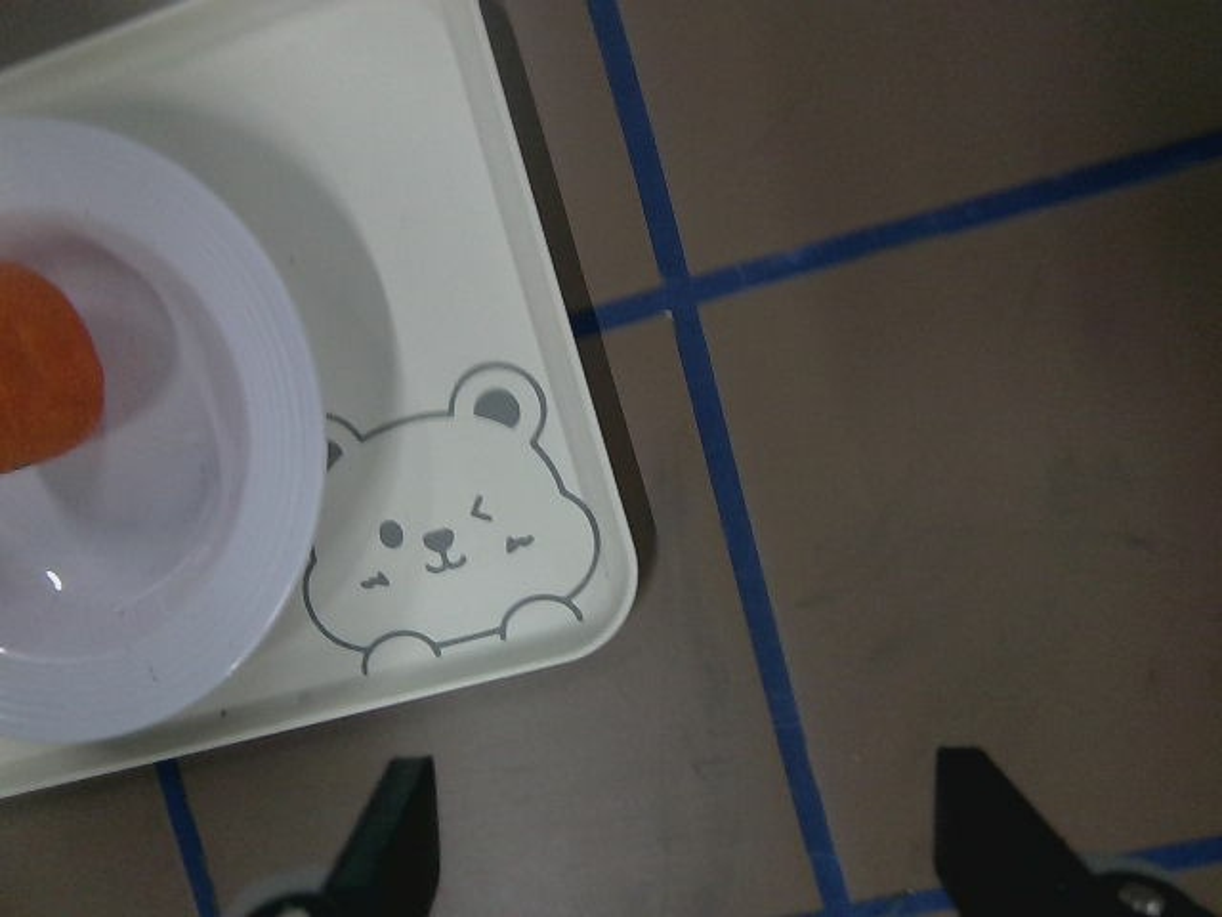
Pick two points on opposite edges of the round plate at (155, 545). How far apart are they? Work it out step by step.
Actual size ≈ 20.8 cm
Opposite edges: (162, 157), (162, 719)
Apparent size = 719 - 157 = 562 px
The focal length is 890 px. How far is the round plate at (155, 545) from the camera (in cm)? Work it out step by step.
Depth = focal length * actual size / apparent size = 890 * 20.8 / 562 = 32.9 cm
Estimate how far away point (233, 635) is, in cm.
33.5
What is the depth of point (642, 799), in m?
0.330
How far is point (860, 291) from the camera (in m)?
0.302
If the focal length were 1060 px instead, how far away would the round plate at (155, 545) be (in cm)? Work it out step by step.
Depth = focal length * actual size / apparent size = 1060 * 20.8 / 562 = 39.2 cm
